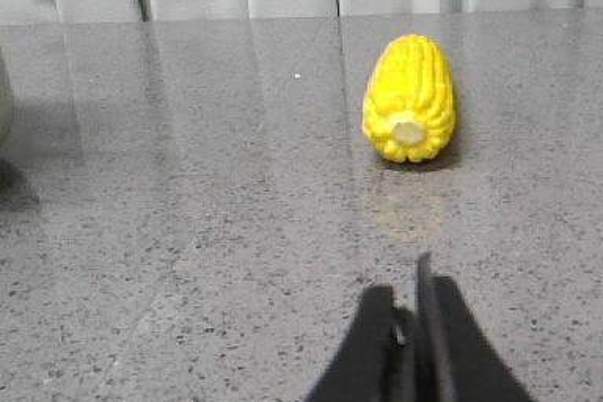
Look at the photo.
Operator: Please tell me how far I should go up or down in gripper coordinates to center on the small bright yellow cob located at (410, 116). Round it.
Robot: 6 cm down.
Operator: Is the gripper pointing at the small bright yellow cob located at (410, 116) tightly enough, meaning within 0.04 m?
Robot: no
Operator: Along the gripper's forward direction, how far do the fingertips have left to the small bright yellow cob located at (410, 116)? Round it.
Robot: Approximately 28 cm.
